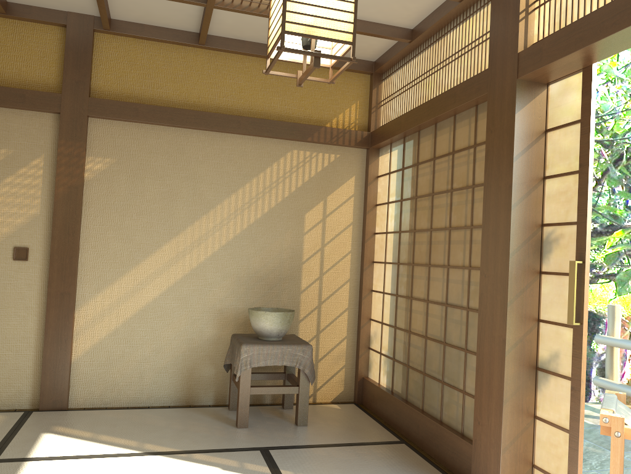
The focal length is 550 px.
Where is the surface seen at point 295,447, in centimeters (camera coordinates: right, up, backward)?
(-13, -136, -354)

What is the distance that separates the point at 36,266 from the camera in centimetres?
411

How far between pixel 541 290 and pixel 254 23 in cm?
284

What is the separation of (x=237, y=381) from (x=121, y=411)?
39.5 inches

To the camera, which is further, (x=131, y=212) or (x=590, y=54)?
(x=131, y=212)

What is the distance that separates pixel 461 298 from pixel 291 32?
2309 millimetres

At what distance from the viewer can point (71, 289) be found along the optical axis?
411 cm

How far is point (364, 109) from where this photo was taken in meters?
4.88

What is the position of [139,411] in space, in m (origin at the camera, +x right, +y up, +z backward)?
(-1.33, -1.32, -4.12)

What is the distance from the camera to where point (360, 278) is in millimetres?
4829

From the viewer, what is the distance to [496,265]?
2910 millimetres

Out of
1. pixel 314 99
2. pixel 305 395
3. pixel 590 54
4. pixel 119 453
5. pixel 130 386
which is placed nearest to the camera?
pixel 590 54

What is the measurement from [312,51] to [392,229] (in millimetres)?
2962

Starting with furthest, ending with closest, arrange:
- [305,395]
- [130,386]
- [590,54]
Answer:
[130,386]
[305,395]
[590,54]

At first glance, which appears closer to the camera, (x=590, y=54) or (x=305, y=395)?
(x=590, y=54)

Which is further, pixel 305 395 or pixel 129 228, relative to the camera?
pixel 129 228

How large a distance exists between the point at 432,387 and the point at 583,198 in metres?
1.68

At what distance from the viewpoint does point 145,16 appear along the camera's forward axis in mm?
4153

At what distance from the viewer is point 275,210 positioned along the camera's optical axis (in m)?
4.63

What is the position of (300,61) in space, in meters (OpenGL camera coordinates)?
(-0.05, 0.56, -1.76)

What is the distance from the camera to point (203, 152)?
4477mm

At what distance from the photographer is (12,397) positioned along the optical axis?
13.3 ft

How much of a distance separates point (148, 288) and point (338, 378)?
1.78 m
